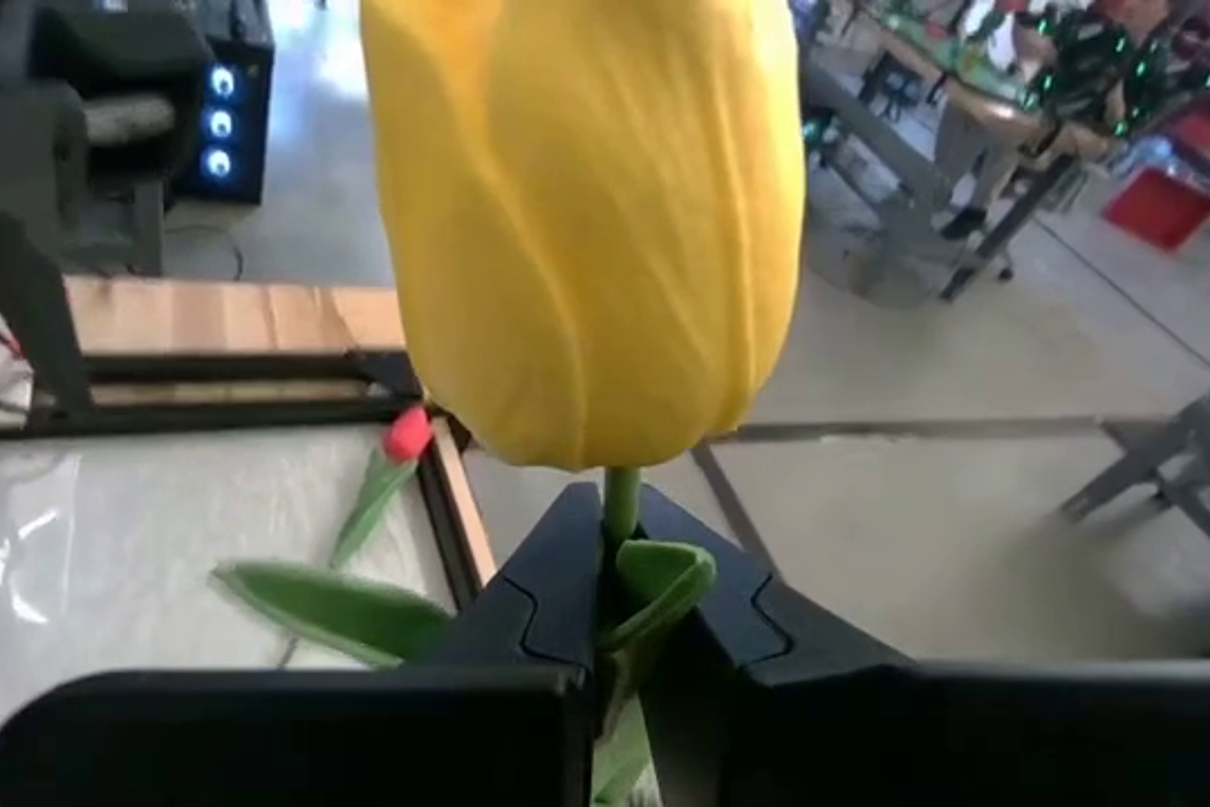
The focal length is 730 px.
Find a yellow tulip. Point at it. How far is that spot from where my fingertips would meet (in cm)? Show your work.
Where the fingertips would meet: pixel (624, 519), depth ≈ 10.9 cm
Yellow tulip: pixel (592, 214), depth ≈ 7.1 cm
Forward = object depth - fingertip depth = 7.1 - 10.9 = -3.8 cm
Right of the fingertips ≈ -0.7 cm
Down from the fingertips ≈ -3.6 cm
Distance = √(forward² + right² + down²) = √((-3.8)² + (-0.7)² + (-3.6)²) = 5.3 cm
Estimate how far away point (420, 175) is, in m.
0.07
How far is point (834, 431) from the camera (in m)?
2.43
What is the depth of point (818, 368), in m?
2.67
